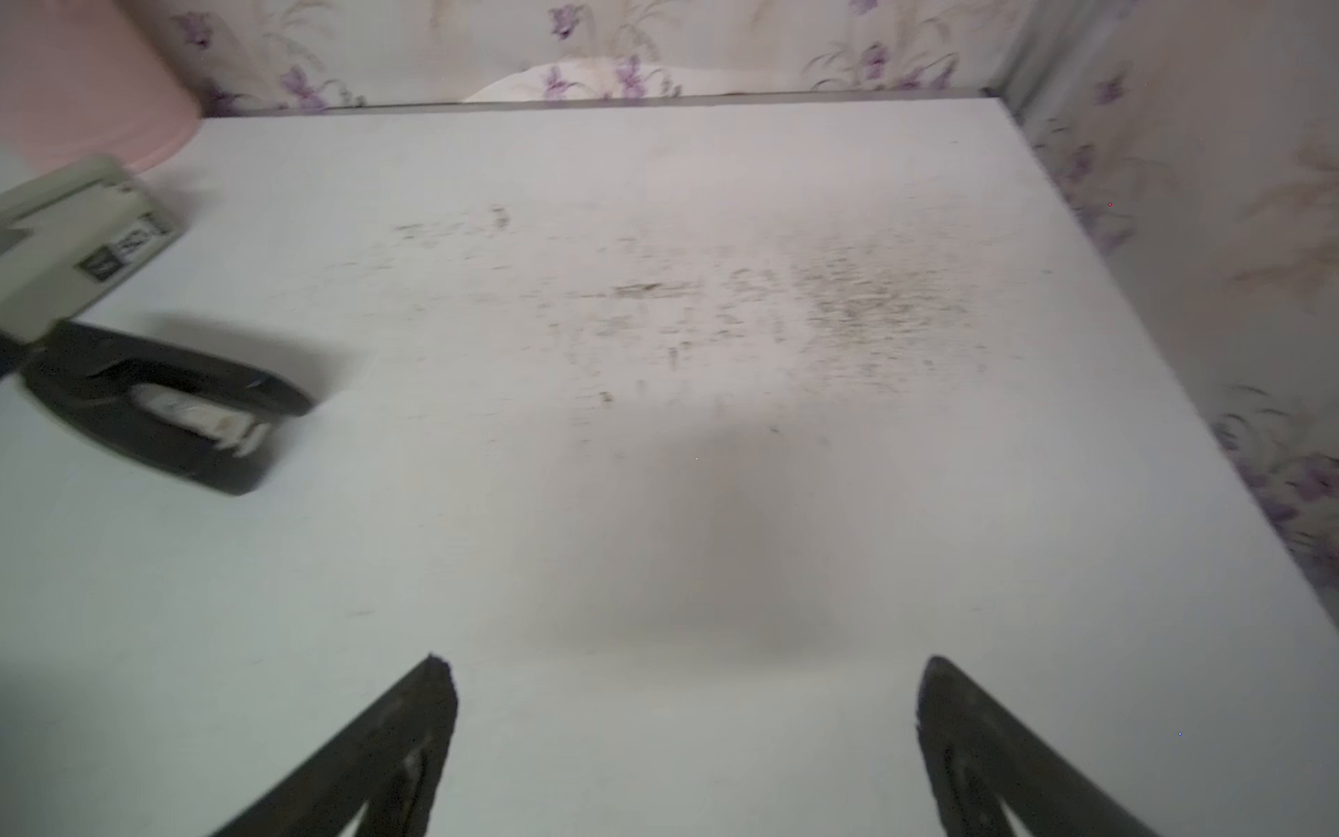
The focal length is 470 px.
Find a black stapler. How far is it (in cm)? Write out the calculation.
Position in the image: (178, 408)
Opposite edges: (139, 461), (179, 347)
Apparent size = √((179 − 139)² + (461 − 347)²) = 121 px
True size ≈ 4.9 cm
Depth = focal length × true size ÷ apparent size = 470 × 4.9 ÷ 121 = 19.0 cm
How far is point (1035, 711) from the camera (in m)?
0.175
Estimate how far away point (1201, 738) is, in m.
0.173
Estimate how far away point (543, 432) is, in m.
0.218
